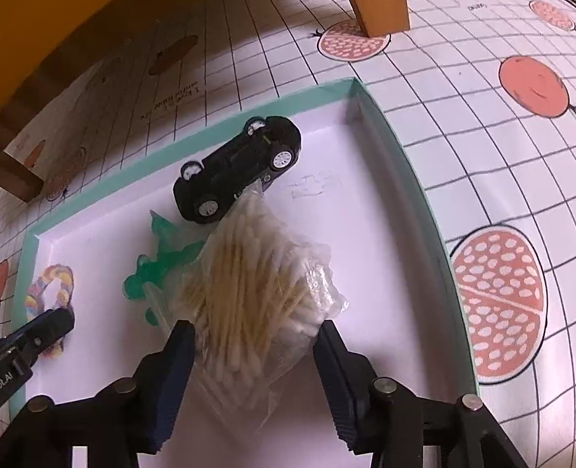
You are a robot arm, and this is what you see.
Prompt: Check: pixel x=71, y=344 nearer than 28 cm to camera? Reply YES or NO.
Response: YES.

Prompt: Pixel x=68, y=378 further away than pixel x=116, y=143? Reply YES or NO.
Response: NO.

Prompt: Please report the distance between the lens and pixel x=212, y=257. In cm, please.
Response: Approximately 12 cm.

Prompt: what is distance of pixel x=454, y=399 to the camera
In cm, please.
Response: About 9 cm from the camera.

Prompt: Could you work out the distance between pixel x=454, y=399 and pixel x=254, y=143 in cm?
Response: That's roughly 14 cm.

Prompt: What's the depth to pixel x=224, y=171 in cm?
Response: 14 cm, roughly.

